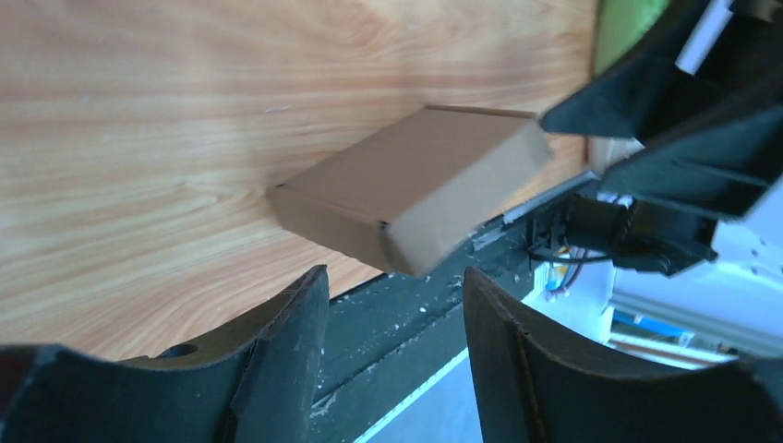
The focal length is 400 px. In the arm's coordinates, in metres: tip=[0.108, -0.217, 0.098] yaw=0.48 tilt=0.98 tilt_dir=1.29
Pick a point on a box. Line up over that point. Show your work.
Box: pixel (392, 200)
Going straight down, the gripper lands at: (270, 227)
Gap right in the picture ~ 0.018 m
Gap up in the picture ~ 0.022 m
Picture right, in the arm's axes = (cos(yaw), sin(yaw)) = (cos(0.48), sin(0.48)) = (0.887, 0.462)
Picture up, in the arm's axes = (-sin(yaw), cos(yaw)) = (-0.462, 0.887)
Move = gap right * picture right + gap up * picture up = 0.018 * (0.887, 0.462) + 0.022 * (-0.462, 0.887) = (0.006, 0.028) m
Goal = tip + move = (0.108, -0.217) + (0.006, 0.028) = (0.114, -0.189) m
Distance to move = sqrt(0.006**2 + 0.028**2) = 0.029 m
Lined up before the move (within 0.02 m)? 0.029 >= 0.02, so no
